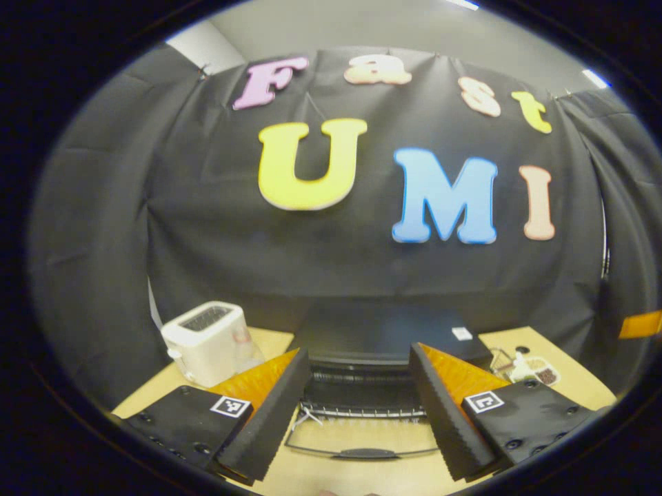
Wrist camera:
**I want to know how far the point at x=211, y=127 is from the camera. No need to be exact.**
65 centimetres.

**Please identify which of the point at x=291, y=164 and the point at x=207, y=308 is nearest the camera.**
The point at x=207, y=308.

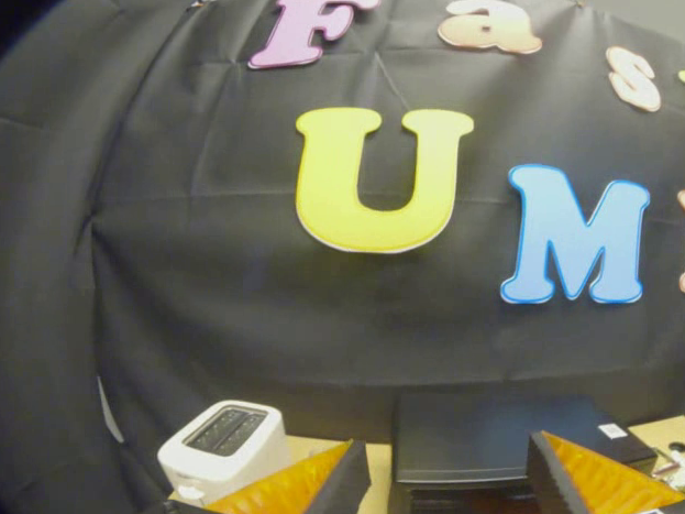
**I want to know how far the point at x=575, y=172 is from the camera. No need to be exact.**
61 centimetres.

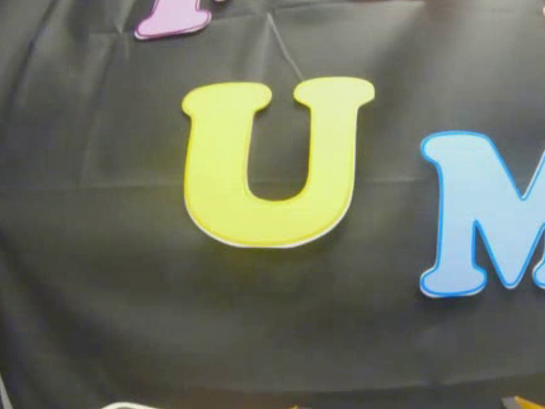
**I want to know how far the point at x=154, y=196 is from the camera. No need to be exact.**
74 centimetres.

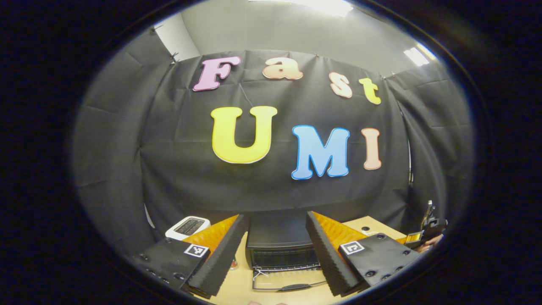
**I want to know how far the point at x=339, y=141 is from the camera. No need to be exact.**
71 centimetres.

